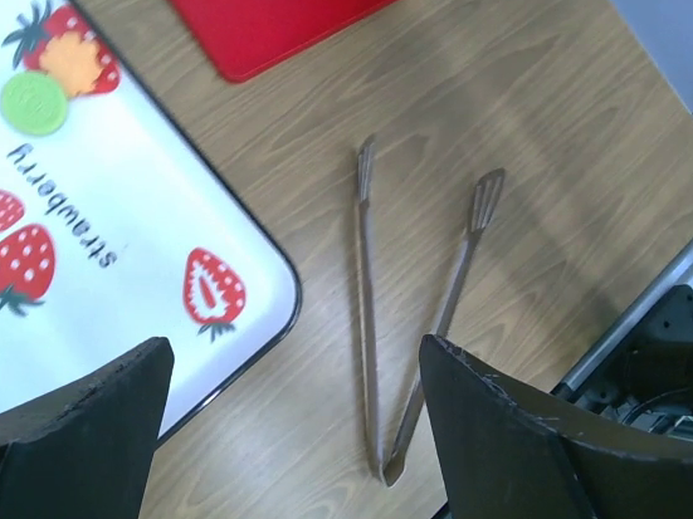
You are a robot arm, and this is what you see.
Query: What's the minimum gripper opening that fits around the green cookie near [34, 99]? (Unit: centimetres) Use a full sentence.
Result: The physical width of the green cookie near [34, 99] comes out to 4.6 cm.
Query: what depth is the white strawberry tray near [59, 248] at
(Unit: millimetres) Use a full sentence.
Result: The range from the camera to the white strawberry tray near [59, 248] is 351 mm.
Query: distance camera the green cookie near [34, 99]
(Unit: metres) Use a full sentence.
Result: Measured from the camera, the green cookie near [34, 99] is 0.346 m away.
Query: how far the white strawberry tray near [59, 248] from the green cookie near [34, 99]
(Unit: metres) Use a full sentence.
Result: As the crow flies, the white strawberry tray near [59, 248] to the green cookie near [34, 99] is 0.107 m.
